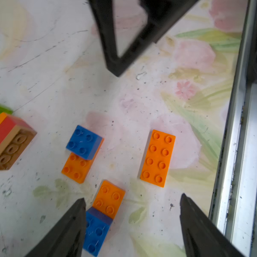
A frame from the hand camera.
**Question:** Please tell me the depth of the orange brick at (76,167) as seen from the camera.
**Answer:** ~0.20 m

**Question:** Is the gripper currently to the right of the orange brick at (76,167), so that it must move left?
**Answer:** yes

